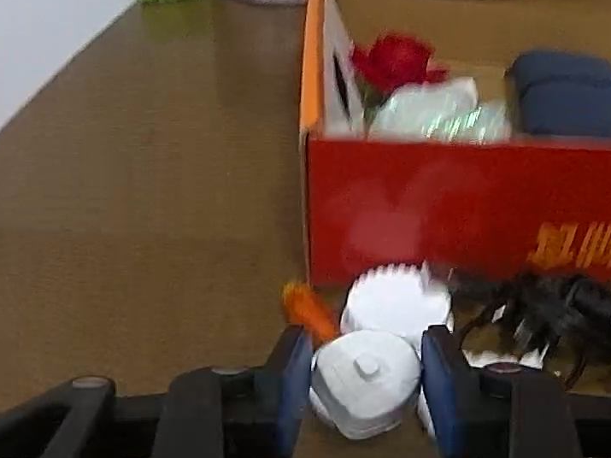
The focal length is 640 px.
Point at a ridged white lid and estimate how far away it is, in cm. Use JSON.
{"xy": [396, 302], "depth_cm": 22.4}
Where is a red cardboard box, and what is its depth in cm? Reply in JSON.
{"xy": [502, 202], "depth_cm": 22.9}
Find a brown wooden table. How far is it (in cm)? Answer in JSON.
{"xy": [101, 160], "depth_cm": 33.4}
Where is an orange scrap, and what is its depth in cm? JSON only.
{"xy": [312, 307], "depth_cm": 23.1}
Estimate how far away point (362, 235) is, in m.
0.235
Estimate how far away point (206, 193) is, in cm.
31.1
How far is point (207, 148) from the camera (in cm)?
34.8
